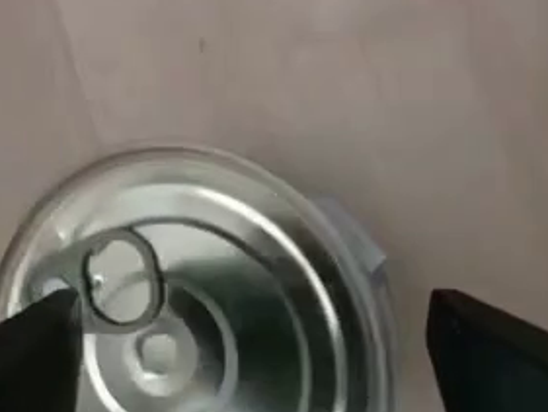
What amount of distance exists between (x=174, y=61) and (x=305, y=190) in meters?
0.050

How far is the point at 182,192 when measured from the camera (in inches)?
4.73

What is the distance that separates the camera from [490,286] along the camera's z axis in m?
0.149

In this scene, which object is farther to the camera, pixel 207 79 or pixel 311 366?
pixel 207 79

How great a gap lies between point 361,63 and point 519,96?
0.036m

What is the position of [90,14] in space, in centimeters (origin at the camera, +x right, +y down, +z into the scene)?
(-5.2, -5.4, 17.5)

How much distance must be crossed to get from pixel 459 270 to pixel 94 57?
4.36 inches

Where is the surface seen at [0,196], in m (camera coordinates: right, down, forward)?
(-0.082, -0.003, 0.181)

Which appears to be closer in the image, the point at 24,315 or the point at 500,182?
the point at 24,315

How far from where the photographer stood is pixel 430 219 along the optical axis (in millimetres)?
152

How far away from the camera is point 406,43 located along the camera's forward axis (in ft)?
0.505

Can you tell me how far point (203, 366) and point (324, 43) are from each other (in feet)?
0.278

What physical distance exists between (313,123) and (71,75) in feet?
0.235

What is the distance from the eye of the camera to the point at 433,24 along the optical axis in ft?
0.501

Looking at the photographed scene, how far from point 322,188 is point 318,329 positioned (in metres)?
0.049

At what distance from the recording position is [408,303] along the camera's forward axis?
0.153 m

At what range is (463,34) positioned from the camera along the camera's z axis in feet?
0.496

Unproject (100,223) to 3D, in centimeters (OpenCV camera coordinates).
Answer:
(-3.5, 0.4, 12.3)

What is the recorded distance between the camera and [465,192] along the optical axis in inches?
5.92

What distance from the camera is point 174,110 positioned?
168 millimetres
